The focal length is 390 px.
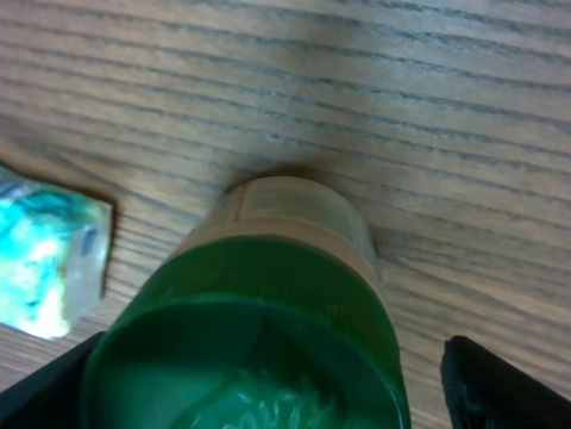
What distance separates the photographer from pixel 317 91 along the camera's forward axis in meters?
0.131

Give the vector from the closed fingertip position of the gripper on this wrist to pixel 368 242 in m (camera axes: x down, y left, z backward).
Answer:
(-0.024, -0.029, -0.046)

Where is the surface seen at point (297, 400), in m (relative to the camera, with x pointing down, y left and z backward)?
(0.031, -0.002, -0.065)

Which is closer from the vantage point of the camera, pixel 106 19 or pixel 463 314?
pixel 106 19

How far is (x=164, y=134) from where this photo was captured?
0.466 feet

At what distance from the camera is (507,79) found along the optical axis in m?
0.124

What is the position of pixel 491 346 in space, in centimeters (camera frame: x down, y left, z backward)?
(5.4, -8.4, -15.5)

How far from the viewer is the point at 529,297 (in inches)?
5.78

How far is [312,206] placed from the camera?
0.383 ft

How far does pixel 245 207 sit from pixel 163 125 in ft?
0.179

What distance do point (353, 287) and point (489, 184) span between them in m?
0.085

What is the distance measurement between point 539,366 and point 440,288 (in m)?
0.055

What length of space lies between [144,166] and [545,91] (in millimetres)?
142

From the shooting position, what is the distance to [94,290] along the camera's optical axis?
0.160m

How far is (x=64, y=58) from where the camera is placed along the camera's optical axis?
137mm

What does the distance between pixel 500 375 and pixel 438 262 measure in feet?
0.250

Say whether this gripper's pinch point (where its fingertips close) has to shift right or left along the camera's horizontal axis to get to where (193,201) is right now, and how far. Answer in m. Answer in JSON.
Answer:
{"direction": "left", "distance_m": 0.037}

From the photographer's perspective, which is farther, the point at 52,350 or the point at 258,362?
the point at 52,350

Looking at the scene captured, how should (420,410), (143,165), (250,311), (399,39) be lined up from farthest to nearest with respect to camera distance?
(420,410), (143,165), (399,39), (250,311)

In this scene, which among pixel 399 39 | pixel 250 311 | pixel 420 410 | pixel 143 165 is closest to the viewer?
pixel 250 311

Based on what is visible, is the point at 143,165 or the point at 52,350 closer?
the point at 143,165

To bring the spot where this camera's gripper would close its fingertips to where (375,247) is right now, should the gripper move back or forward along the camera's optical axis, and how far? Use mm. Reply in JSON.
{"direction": "forward", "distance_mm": 52}

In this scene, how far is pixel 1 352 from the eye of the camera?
0.608 ft

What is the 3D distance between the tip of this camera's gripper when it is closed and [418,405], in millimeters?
105

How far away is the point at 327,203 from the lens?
129mm

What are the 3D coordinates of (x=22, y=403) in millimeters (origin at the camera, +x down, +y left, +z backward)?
(30, 42, -62)
